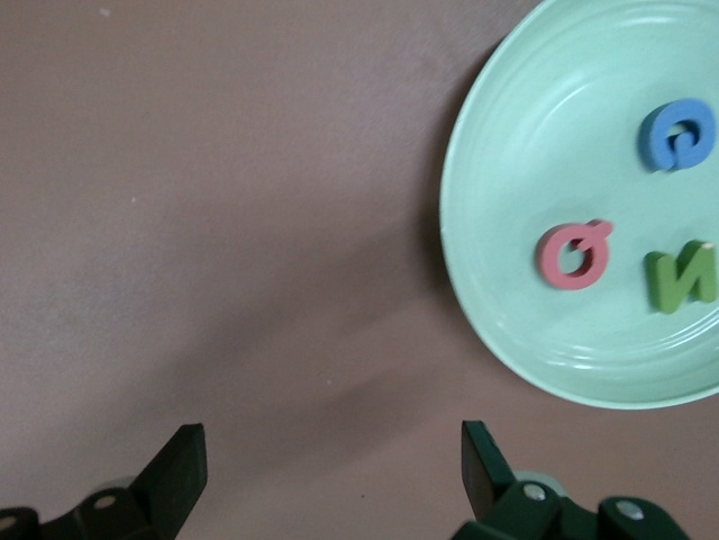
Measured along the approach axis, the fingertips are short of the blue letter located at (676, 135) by 2 in.
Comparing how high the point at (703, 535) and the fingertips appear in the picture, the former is lower.
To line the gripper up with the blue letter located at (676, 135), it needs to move 6 in to the right.
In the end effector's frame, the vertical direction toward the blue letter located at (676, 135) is up.
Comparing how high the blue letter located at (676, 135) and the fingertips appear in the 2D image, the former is higher.
